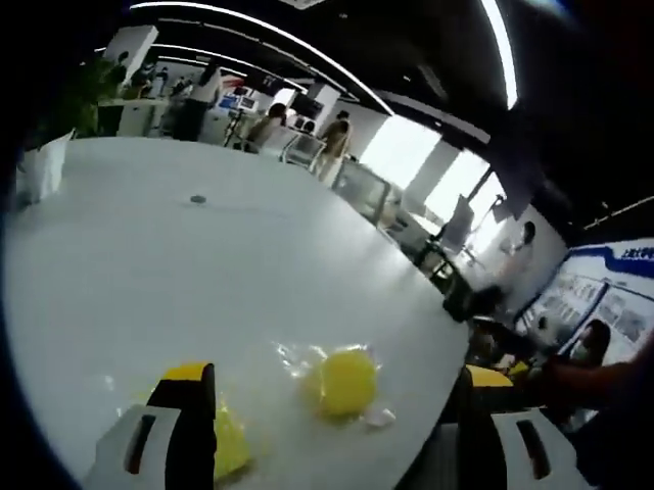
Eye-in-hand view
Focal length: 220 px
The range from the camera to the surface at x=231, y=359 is 0.182 meters.
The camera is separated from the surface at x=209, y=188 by 0.354 meters.
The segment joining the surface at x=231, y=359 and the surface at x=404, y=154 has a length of 3.831 meters.
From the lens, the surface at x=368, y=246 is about 0.583 meters away.
